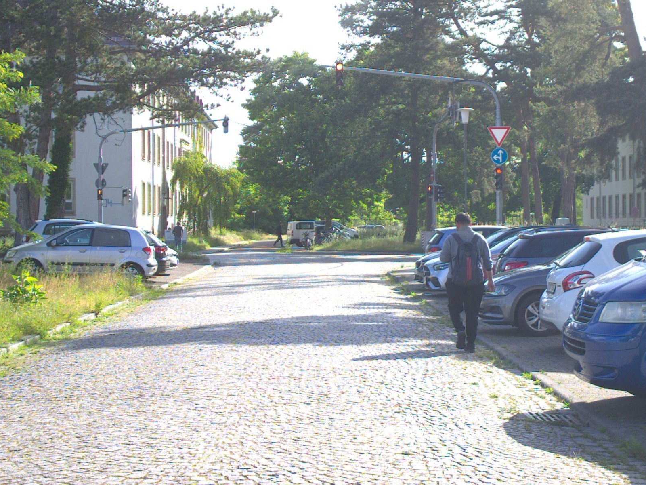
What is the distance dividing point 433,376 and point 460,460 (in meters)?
4.87

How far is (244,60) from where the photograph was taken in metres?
53.3

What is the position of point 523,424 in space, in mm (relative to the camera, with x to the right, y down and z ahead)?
(1640, 1473, 11297)

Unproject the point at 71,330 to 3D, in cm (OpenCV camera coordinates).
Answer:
(-368, 128, 2025)

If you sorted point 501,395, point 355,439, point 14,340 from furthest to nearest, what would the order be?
point 14,340 → point 501,395 → point 355,439

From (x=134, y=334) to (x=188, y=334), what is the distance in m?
0.81

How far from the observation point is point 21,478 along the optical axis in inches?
333

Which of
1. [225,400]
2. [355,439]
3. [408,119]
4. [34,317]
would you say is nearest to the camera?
[355,439]

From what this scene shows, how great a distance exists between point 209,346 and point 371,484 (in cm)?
910

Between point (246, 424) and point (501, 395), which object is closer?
point (246, 424)

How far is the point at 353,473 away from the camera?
864 centimetres

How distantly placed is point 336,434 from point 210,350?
6.54m

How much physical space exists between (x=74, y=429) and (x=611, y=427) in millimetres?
4255

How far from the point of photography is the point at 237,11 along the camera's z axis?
5506 cm

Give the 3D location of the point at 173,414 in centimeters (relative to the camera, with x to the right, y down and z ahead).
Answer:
(-122, 139, 1129)

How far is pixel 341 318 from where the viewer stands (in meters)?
22.3

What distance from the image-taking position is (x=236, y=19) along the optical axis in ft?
180

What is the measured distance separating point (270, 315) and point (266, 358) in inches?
283

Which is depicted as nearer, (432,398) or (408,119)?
(432,398)

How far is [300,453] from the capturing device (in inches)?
368

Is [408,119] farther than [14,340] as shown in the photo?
Yes

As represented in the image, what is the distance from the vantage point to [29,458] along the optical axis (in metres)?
9.14

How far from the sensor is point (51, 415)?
37.7 feet
